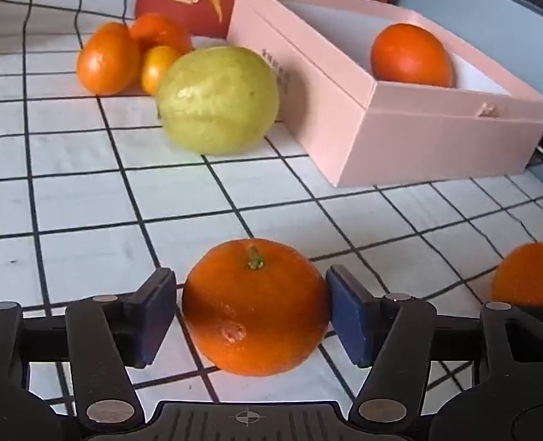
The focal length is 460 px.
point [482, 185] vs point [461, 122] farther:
Point [482, 185].
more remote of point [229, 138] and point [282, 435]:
Point [229, 138].
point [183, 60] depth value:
9.3 in.
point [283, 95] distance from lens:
11.8 in.
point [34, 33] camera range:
12.8 in.
